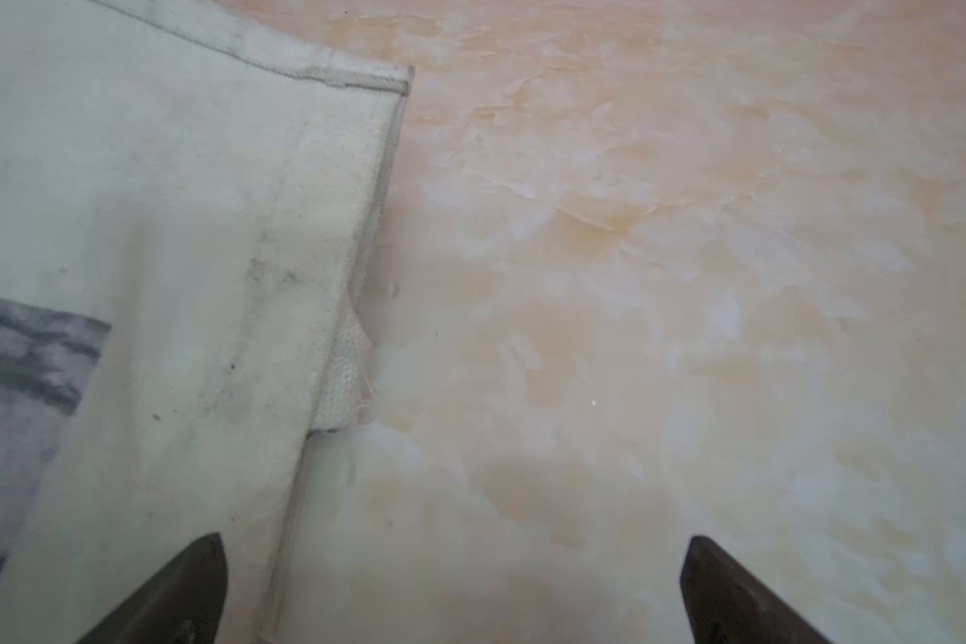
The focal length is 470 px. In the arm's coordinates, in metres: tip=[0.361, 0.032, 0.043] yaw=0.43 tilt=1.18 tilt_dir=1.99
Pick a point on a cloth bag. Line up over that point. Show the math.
Cloth bag: pixel (41, 206)
Spot straight below the gripper: (450, 592)
Gap right in the image ≈ -0.099 m
Gap up in the image ≈ 0.064 m
Image right, in the arm's axes = (cos(yaw), sin(yaw)) = (cos(0.43), sin(0.43)) = (0.909, 0.417)
Image up, in the arm's axes = (-sin(yaw), cos(yaw)) = (-0.417, 0.909)
Move = gap right × image right + gap up × image up = -0.099 × (0.909, 0.417) + 0.064 × (-0.417, 0.909) = (-0.117, 0.017) m
New position = tip + move = (0.361, 0.032) + (-0.117, 0.017) = (0.244, 0.049) m
Length of the move = √((-0.117)² + 0.017²) = 0.118 m
Lined up already (within 0.02 m)? 0.118 ≥ 0.02, so no
